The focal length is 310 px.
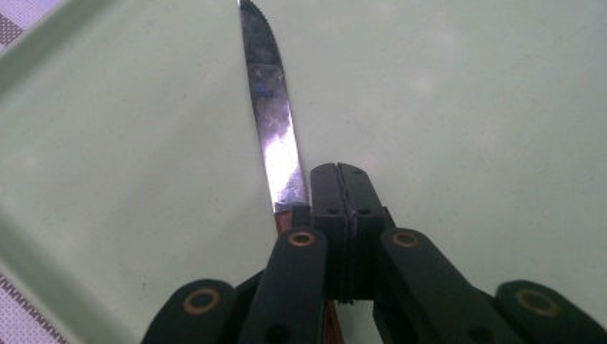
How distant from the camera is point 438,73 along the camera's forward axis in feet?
0.442

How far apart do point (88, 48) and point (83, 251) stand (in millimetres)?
92

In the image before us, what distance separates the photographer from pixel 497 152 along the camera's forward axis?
0.408 feet

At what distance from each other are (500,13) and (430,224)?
0.107 metres

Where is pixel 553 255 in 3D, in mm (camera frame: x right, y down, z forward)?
(91, 31, 113)

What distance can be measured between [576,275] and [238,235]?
0.404 ft

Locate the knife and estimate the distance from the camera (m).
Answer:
[268, 121], 0.128 m

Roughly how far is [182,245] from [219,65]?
0.257ft

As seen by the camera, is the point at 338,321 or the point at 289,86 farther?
the point at 289,86

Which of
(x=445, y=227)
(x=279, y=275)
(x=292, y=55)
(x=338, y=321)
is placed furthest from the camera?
(x=292, y=55)

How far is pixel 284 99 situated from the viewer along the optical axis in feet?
0.428

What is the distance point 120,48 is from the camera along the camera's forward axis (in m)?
0.140

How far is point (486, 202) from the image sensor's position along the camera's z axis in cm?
11.8

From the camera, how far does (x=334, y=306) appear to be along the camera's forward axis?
3.59 inches

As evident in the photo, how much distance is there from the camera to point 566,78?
0.134 meters

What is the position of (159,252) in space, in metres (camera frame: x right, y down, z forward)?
(-0.053, 0.030, 0.114)

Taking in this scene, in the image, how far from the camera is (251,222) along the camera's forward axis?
11.7 cm
